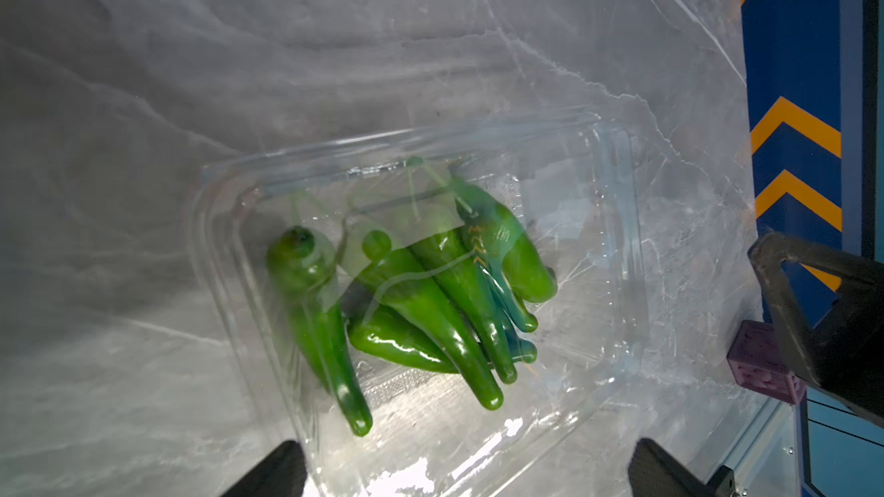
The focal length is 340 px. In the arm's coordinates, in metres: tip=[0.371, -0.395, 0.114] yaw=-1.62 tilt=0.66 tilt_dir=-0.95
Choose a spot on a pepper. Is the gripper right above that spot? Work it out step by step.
Pepper: at (308, 253)
Spot straight below the gripper: (376, 359)
Gap right in the image ~ -0.033 m
Gap up in the image ~ 0.053 m
Image right, in the arm's axes = (cos(yaw), sin(yaw)) = (cos(-1.62), sin(-1.62)) = (-0.049, -0.999)
Image up, in the arm's axes = (-sin(yaw), cos(yaw)) = (0.999, -0.049)
Move = gap right * image right + gap up * image up = -0.033 * (-0.049, -0.999) + 0.053 * (0.999, -0.049) = (0.055, 0.030) m
Goal = tip + move = (0.371, -0.395) + (0.055, 0.030) = (0.426, -0.365) m
Distance to move = sqrt(0.055**2 + 0.030**2) = 0.063 m
Lined up (within 0.02 m)? 0.063 >= 0.02, so no
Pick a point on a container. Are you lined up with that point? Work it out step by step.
Container: at (398, 484)
Spot straight below the gripper: (376, 359)
Gap right in the image ~ 0.010 m
Gap up in the image ~ -0.070 m
Image right, in the arm's axes = (cos(yaw), sin(yaw)) = (cos(-1.62), sin(-1.62)) = (-0.049, -0.999)
Image up, in the arm's axes = (-sin(yaw), cos(yaw)) = (0.999, -0.049)
Move = gap right * image right + gap up * image up = 0.010 * (-0.049, -0.999) + (-0.070) * (0.999, -0.049) = (-0.070, -0.007) m
Goal = tip + move = (0.371, -0.395) + (-0.070, -0.007) = (0.301, -0.402) m
Distance to move = sqrt((-0.070)**2 + (-0.007)**2) = 0.070 m
Lined up (within 0.02 m)? 0.070 >= 0.02, so no
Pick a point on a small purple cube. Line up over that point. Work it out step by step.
Small purple cube: at (759, 369)
Spot straight below the gripper: (376, 359)
Gap right in the image ~ 0.403 m
Gap up in the image ~ -0.074 m
Image right, in the arm's axes = (cos(yaw), sin(yaw)) = (cos(-1.62), sin(-1.62)) = (-0.049, -0.999)
Image up, in the arm's axes = (-sin(yaw), cos(yaw)) = (0.999, -0.049)
Move = gap right * image right + gap up * image up = 0.403 * (-0.049, -0.999) + (-0.074) * (0.999, -0.049) = (-0.094, -0.399) m
Goal = tip + move = (0.371, -0.395) + (-0.094, -0.399) = (0.277, -0.794) m
Distance to move = sqrt((-0.094)**2 + (-0.399)**2) = 0.410 m
Lined up before the move (within 0.02 m)? 0.410 >= 0.02, so no
